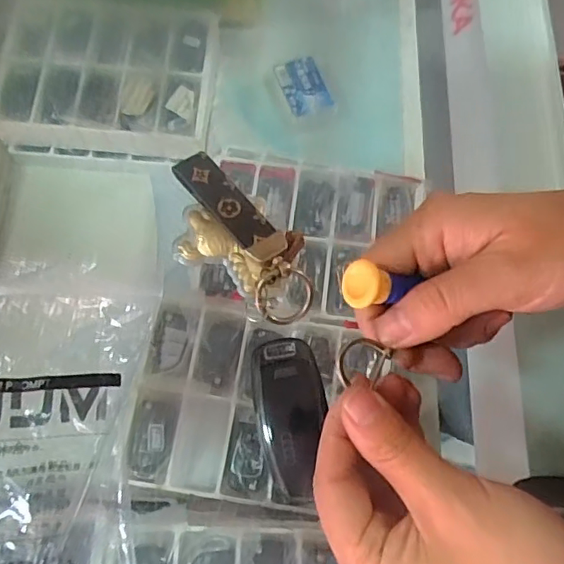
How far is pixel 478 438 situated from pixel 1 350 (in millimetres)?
255

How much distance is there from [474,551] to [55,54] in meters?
0.639

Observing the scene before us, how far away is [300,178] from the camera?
60.3cm

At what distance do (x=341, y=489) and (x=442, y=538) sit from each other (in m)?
0.036

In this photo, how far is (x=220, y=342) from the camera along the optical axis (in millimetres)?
519

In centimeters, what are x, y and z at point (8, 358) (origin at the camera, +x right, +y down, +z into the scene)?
(-13.8, 3.9, 27.2)

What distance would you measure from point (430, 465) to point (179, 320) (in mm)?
376

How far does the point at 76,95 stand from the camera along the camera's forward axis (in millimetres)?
602

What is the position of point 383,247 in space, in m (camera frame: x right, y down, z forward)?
(0.040, -0.014, 0.211)

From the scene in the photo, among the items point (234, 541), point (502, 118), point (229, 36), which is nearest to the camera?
point (234, 541)

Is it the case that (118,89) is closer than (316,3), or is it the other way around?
(118,89)

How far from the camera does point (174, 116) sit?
0.603 m

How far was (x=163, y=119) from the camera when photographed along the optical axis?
0.599 metres

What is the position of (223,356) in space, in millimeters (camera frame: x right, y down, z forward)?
(-56, 72, 518)

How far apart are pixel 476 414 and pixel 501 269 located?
0.138 meters

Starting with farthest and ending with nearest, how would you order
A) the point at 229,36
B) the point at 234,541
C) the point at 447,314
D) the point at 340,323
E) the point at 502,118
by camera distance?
1. the point at 229,36
2. the point at 340,323
3. the point at 502,118
4. the point at 234,541
5. the point at 447,314

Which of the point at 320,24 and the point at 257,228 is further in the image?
the point at 320,24

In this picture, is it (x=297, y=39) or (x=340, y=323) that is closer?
(x=340, y=323)

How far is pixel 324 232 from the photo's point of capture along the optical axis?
22.82 inches

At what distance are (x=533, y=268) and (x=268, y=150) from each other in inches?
19.55

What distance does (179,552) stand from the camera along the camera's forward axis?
0.402m

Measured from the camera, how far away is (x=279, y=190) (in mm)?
610

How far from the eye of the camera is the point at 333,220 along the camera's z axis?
1.943ft
